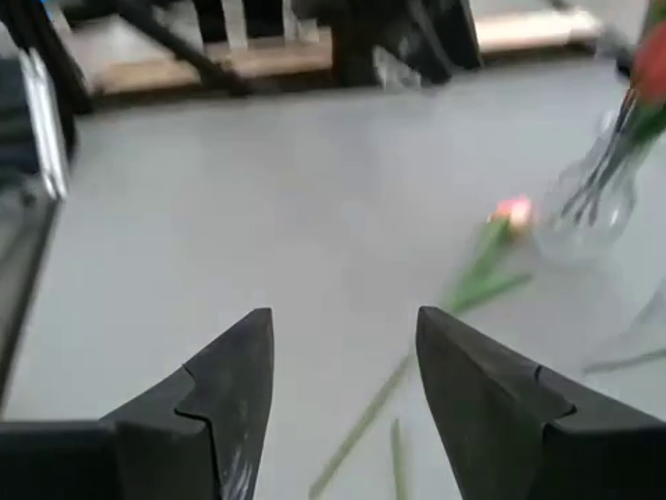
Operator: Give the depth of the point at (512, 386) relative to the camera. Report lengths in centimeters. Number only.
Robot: 6.9
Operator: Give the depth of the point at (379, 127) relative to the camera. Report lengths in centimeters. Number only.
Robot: 55.0
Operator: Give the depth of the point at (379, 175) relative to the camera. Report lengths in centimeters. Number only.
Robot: 50.1
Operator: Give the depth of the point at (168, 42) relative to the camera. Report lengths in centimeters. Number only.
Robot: 50.2
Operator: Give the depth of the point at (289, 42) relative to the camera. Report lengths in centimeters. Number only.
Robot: 67.2
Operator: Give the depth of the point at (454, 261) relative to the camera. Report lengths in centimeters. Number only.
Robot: 43.2
